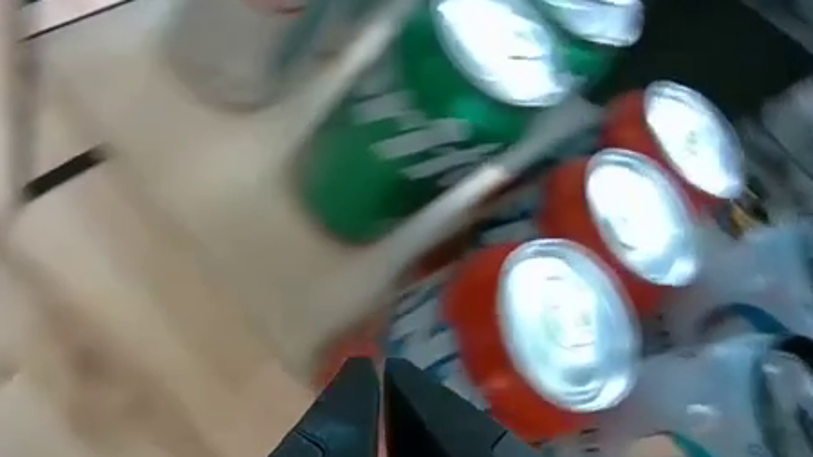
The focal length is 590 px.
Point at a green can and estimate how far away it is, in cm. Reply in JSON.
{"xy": [441, 105], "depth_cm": 20.4}
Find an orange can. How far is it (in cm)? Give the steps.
Location: (539, 317)
Edge pixels: (500, 246), (588, 422)
Apparent size = √((588 − 500)² + (422 − 246)²) = 197 px
Physical size ≈ 5.8 cm
Depth = focal length × physical size / apparent size = 590 × 5.8 / 197 = 17.4 cm
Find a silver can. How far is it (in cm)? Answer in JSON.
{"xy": [739, 427], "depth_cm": 15.6}
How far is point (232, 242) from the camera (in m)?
0.272
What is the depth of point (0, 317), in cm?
34.9
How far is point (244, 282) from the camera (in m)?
0.269
